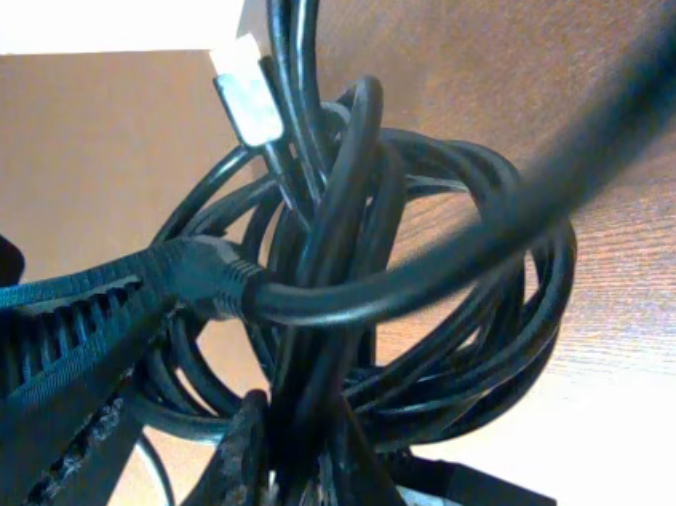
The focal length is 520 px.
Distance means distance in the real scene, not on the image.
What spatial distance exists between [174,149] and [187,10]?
212 mm

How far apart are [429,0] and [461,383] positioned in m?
0.25

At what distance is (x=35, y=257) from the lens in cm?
73.9

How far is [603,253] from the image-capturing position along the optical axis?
208 mm

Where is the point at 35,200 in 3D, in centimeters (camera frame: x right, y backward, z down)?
(-45.5, -74.9, -7.9)

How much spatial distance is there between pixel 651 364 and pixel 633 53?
111 millimetres

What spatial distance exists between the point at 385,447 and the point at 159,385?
0.06m

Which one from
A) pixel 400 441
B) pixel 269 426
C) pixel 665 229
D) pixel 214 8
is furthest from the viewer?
pixel 214 8

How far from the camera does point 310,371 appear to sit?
90 millimetres

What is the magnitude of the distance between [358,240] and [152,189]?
771 millimetres

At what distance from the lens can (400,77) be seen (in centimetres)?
33.9

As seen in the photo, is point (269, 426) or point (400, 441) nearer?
point (269, 426)

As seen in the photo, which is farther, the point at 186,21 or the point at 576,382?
the point at 186,21

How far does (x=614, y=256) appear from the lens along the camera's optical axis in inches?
8.02

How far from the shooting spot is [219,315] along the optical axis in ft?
0.37

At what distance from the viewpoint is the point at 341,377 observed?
9.1 cm

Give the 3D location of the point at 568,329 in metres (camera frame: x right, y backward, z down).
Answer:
(0.100, -0.233, 0.033)

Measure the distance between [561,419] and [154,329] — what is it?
0.655 feet

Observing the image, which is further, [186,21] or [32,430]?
[186,21]

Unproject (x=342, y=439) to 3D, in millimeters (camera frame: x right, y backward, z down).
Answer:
(1, -75, 27)

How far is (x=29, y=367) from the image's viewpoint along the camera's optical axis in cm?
12.2

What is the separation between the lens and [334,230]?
0.09m

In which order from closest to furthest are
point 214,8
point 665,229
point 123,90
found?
point 665,229
point 214,8
point 123,90
